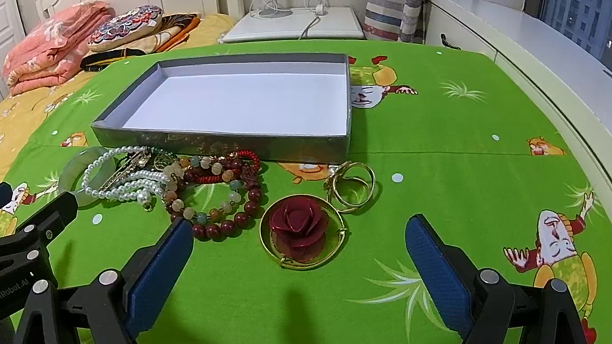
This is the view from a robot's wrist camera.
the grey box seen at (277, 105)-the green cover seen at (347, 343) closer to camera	green cover
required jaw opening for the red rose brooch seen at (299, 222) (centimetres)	4
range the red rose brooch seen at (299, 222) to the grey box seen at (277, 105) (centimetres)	17
